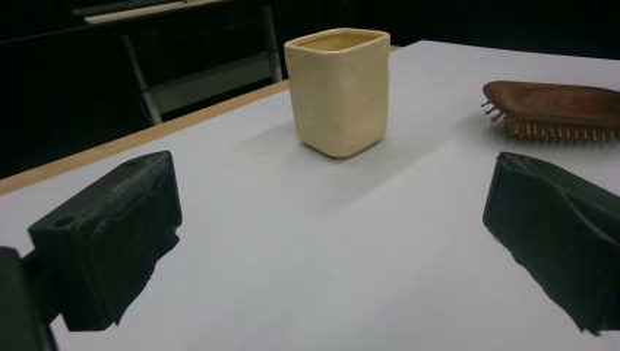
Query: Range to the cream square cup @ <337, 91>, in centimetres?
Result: Approx. 28.1 centimetres.
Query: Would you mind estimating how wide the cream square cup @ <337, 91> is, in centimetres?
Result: Approx. 9.8 centimetres.
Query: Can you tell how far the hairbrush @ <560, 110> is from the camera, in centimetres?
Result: Approx. 30.9 centimetres.
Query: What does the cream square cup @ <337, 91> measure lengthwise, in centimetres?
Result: Approx. 14.0 centimetres.
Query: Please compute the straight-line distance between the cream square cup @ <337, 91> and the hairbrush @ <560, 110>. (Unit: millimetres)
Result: Approx. 224 millimetres.
